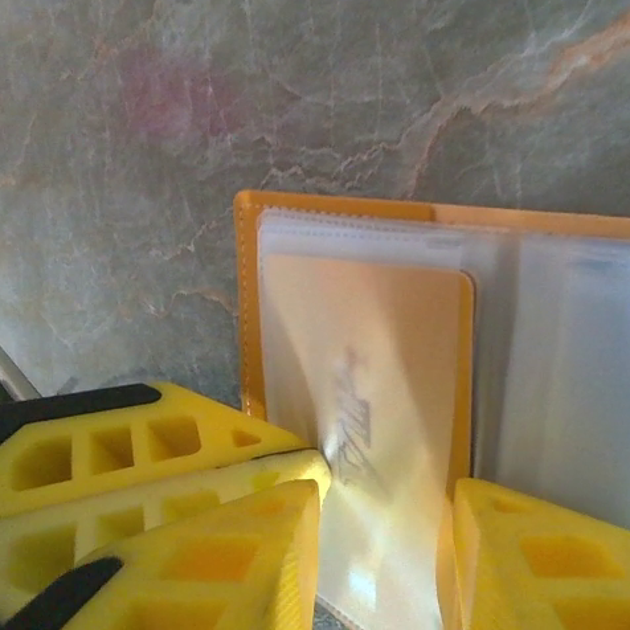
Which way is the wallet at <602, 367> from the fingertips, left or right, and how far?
right: 3.2 cm

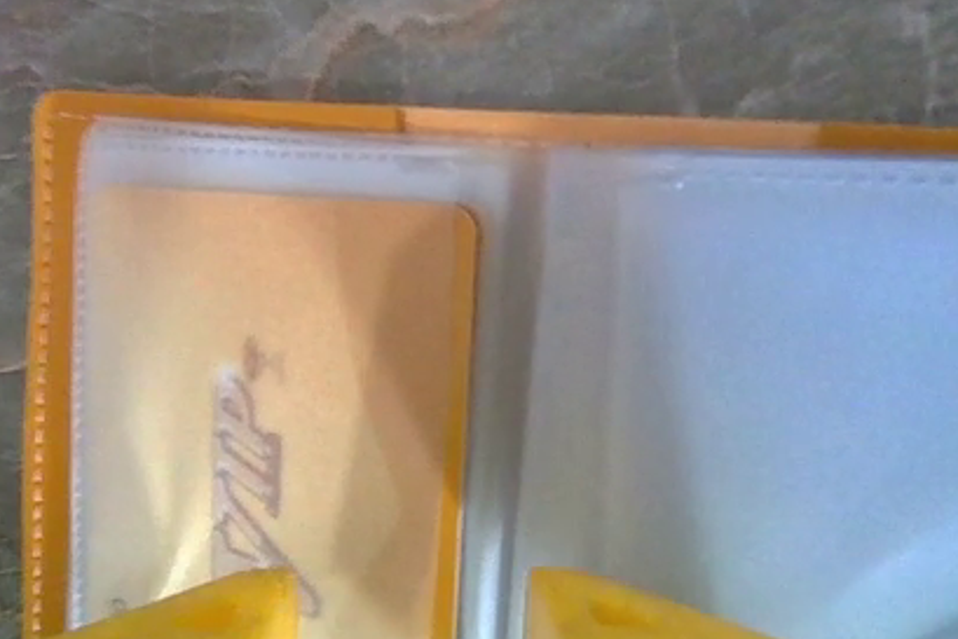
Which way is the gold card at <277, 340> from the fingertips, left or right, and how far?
left: 1.6 cm

